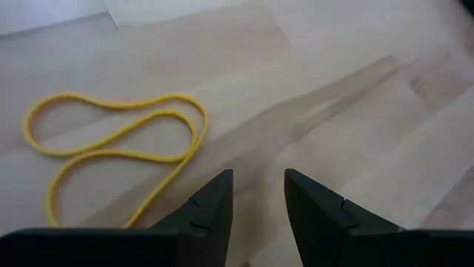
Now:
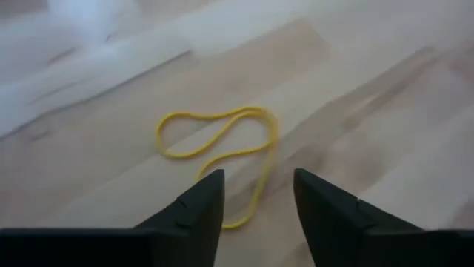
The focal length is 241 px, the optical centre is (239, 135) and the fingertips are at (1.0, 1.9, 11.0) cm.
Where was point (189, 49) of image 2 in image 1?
[103, 11]
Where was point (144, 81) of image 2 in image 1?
[24, 43]
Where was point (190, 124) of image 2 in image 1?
[84, 112]
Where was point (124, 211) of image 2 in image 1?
out of view
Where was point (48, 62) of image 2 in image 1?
out of view
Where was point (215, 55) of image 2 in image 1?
[137, 25]
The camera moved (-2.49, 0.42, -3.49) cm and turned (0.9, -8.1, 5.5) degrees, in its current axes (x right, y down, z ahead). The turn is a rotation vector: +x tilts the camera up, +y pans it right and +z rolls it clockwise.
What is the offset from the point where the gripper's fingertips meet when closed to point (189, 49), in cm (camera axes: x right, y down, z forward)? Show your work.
In image 1: (103, 11)
Lens distortion: small
With the camera's turn undone = (103, 11) rotated by (-0.9, 8.1, -5.5) degrees = (136, 35)
Disparity in x = 136 - 189 = -53 px
Pixels from centre = 136 - 239 = -103 px
Depth = (focal length * move right - pixels from centre * move ahead) / disparity = (241 * (-2.49) - (-103) * (-3.49)) / (-53) = (-600.09 - 359.47) / (-53) = -959.56 / (-53) = 18.1 cm
Right of the camera = (x - centre x) * depth / focal length = (189 - 239) * 18.1 / 241 = -3.8 cm
Down from the camera = (y - centre y) * depth / focal length = (49 - 135) * 18.1 / 241 = -6.5 cm
From the fingertips = (right, down, depth) - fingertips = (-3.8, -6.5, 18.1) - (1.0, 1.9, 11.0) = (-4.8, -8.4, 7.1) cm
Would the fingertips close on that exact spot? no
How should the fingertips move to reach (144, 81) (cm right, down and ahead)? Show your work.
In image 1: (24, 43)
Lens distortion: small
With the camera's turn undone = (24, 43) rotated by (-0.9, 8.1, -5.5) degrees = (73, 74)
Disparity in x = 73 - 144 = -71 px
Pixels from centre = 73 - 239 = -166 px
Depth = (focal length * move right - pixels from centre * move ahead) / disparity = (241 * (-2.49) - (-166) * (-3.49)) / (-71) = (-600.09 - 579.34) / (-71) = -1179.43 / (-71) = 16.6 cm
Right of the camera = (x - centre x) * depth / focal length = (144 - 239) * 16.6 / 241 = -6.5 cm
Down from the camera = (y - centre y) * depth / focal length = (81 - 135) * 16.6 / 241 = -3.7 cm
From the fingertips = (right, down, depth) - fingertips = (-6.5, -3.7, 16.6) - (1.0, 1.9, 11.0) = (-7.5, -5.6, 5.6) cm
Would the fingertips close on that exact spot? no
